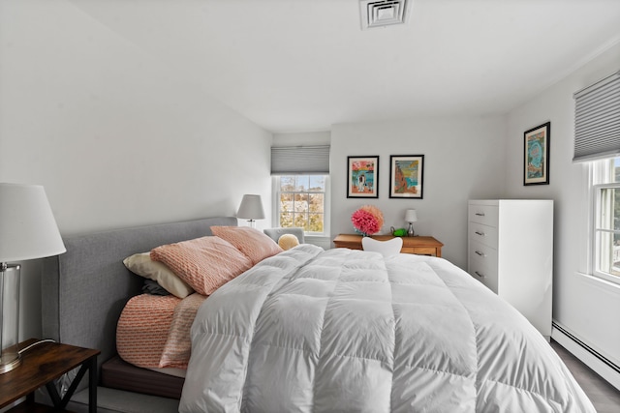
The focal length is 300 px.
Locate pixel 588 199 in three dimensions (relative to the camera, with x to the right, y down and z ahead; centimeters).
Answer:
(233, -6, 247)

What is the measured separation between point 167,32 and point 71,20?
518mm

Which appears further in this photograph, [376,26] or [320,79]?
[320,79]

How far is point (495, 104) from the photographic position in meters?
3.53

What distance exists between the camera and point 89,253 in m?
1.58

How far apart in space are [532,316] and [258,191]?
3.50 metres

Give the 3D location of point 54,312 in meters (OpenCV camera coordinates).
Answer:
(-1.25, 0.52, 1.45)

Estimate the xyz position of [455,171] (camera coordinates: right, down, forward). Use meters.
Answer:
(2.00, -0.48, 4.06)

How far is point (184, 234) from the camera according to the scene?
2.46 m

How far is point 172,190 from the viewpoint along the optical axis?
2.60 m

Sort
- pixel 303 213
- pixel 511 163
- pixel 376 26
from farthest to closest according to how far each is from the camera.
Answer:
pixel 303 213 → pixel 511 163 → pixel 376 26

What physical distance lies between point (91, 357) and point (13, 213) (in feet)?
2.24

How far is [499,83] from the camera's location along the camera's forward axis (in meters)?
2.89

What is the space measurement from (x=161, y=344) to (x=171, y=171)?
1544 mm

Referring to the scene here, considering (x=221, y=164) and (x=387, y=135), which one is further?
(x=387, y=135)

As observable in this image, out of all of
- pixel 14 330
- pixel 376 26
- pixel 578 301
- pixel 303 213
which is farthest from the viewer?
pixel 303 213

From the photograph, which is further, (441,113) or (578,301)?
(441,113)

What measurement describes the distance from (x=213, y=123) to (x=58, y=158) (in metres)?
1.72

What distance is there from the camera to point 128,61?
2.13 metres

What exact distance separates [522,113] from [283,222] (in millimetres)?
3545

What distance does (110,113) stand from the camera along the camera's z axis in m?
2.00

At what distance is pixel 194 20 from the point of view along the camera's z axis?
1.88 meters

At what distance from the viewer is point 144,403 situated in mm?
1443
